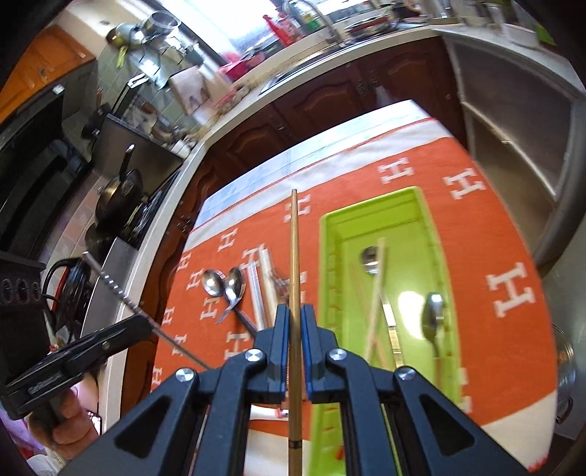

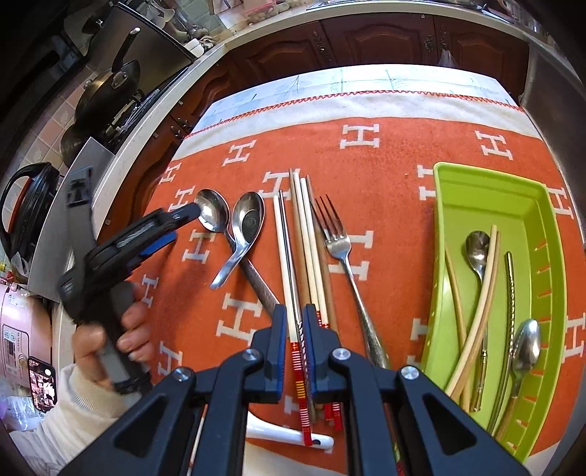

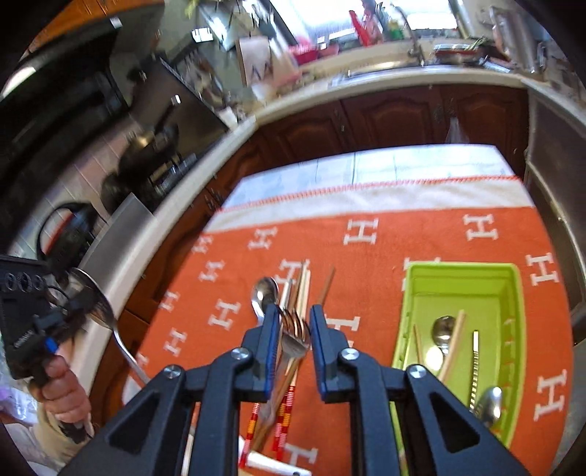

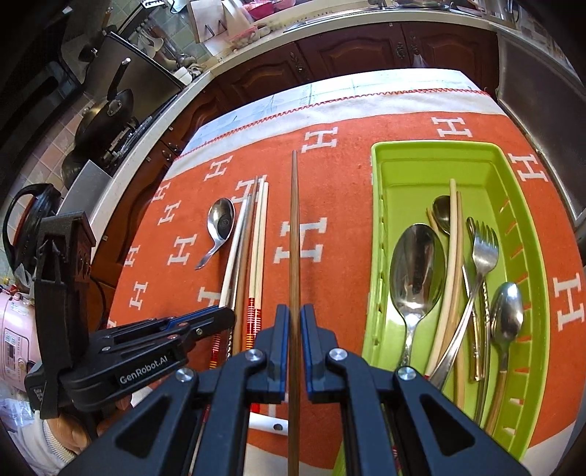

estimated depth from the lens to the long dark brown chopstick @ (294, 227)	147mm.
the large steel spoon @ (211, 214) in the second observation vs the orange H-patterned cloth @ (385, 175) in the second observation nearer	The orange H-patterned cloth.
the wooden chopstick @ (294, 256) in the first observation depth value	142mm.
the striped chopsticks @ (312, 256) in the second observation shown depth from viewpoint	192mm.
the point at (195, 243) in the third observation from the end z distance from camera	263mm.
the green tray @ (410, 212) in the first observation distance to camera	230mm.
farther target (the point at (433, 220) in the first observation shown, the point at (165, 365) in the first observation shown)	The point at (165, 365) in the first observation shown.
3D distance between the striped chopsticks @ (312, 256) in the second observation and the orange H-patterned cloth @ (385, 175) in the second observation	109mm.
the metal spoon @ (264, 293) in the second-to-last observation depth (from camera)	300mm.
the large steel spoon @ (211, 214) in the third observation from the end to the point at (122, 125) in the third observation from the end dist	588mm.
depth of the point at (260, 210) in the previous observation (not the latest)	460mm.
